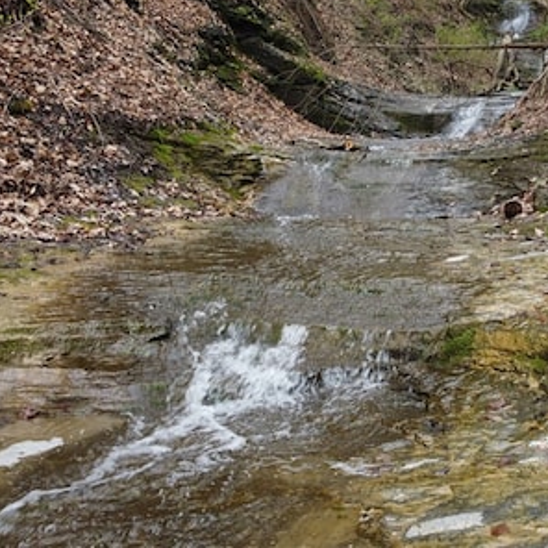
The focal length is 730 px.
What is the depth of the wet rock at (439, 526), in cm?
320.1
